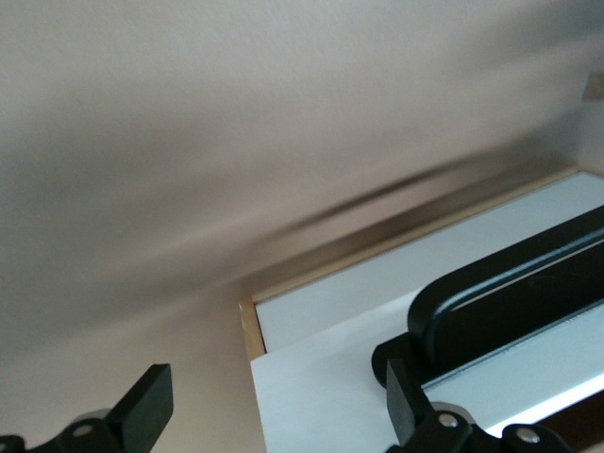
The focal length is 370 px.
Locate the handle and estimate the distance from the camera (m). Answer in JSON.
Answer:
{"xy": [510, 293], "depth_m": 0.175}

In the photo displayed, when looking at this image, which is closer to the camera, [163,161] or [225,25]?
[225,25]

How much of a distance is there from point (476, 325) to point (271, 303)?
0.530 ft

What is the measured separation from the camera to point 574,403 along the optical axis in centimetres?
16.2

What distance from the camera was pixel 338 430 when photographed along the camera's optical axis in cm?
18.1

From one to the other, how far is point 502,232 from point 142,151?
0.276 m

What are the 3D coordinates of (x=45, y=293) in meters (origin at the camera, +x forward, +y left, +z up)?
(0.260, 0.186, -0.045)

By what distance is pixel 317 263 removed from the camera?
314mm

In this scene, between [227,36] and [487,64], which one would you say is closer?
[227,36]

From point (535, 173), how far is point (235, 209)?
278 mm

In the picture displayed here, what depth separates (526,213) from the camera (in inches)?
12.01

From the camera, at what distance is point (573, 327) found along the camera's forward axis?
17.9cm

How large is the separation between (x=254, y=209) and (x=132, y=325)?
0.135 metres

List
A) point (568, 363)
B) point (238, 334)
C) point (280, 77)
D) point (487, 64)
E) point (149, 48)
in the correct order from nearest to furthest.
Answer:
point (568, 363) → point (149, 48) → point (280, 77) → point (487, 64) → point (238, 334)

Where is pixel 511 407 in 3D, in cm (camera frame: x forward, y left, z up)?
(15.6, -8.9, -7.6)

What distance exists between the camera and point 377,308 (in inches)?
9.62

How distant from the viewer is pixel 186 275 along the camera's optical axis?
284mm

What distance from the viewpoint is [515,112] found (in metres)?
0.306
